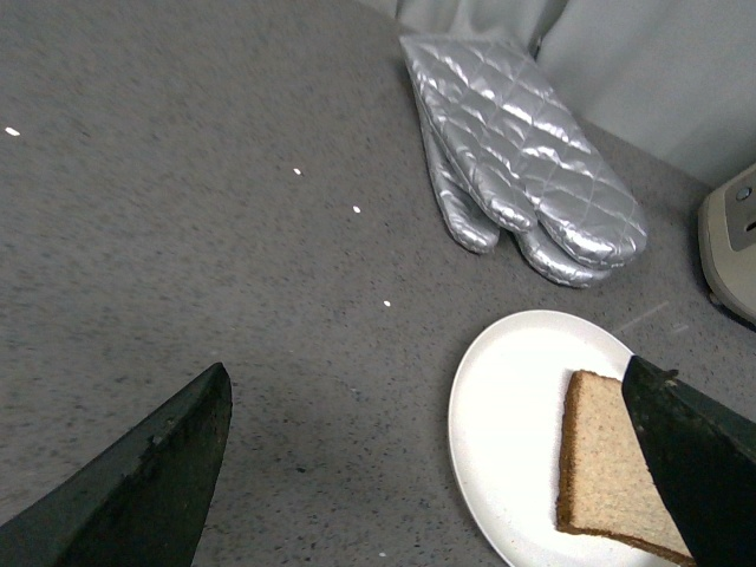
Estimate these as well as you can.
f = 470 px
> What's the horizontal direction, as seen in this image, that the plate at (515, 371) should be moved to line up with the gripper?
left
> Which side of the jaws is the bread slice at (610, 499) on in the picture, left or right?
right
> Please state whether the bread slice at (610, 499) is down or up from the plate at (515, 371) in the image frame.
down
